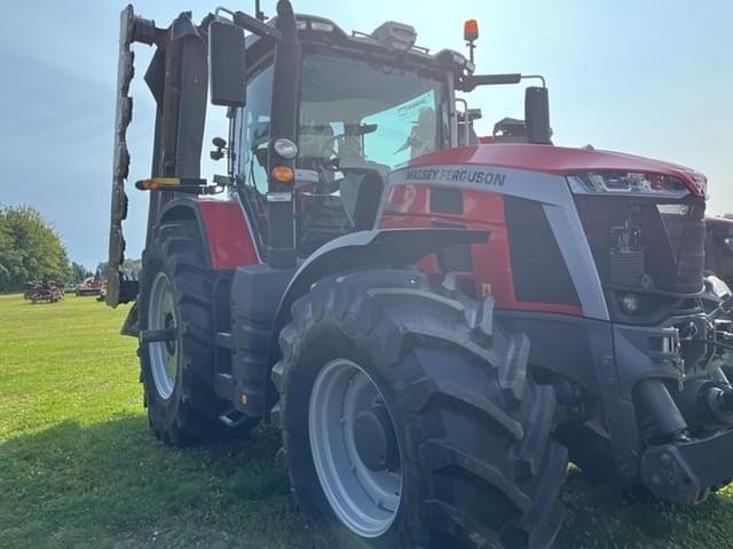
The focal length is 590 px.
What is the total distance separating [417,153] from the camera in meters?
3.88

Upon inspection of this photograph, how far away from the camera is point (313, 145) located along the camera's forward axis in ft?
11.7

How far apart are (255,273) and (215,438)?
1.47 m

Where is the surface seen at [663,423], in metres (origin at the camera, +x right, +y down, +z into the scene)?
(0.96, 0.48, 1.92)

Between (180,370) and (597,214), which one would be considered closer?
(597,214)

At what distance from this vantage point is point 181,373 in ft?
12.3

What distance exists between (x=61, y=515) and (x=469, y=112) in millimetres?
3640

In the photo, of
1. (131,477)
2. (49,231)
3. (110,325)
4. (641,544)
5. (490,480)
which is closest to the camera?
(490,480)

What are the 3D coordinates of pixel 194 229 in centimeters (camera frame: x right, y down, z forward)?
(-121, -32, 416)

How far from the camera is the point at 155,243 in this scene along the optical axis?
4.41m

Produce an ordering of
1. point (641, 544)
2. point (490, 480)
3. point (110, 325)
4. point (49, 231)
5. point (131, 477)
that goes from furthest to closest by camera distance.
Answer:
point (49, 231), point (110, 325), point (131, 477), point (641, 544), point (490, 480)

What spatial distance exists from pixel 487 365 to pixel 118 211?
3914mm

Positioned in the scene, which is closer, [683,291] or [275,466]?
[683,291]

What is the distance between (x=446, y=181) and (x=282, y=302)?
3.35 feet

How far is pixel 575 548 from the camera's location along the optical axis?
259 centimetres

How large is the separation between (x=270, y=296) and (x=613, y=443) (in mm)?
1838

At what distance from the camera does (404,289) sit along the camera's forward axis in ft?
7.20

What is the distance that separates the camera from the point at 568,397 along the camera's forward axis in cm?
212

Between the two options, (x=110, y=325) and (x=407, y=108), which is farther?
(x=110, y=325)

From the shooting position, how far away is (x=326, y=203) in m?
3.58

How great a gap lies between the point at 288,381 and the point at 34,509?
6.12ft

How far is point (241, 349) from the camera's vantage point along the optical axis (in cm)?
321

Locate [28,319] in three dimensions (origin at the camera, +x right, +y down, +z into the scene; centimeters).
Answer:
(-1158, 155, 2028)
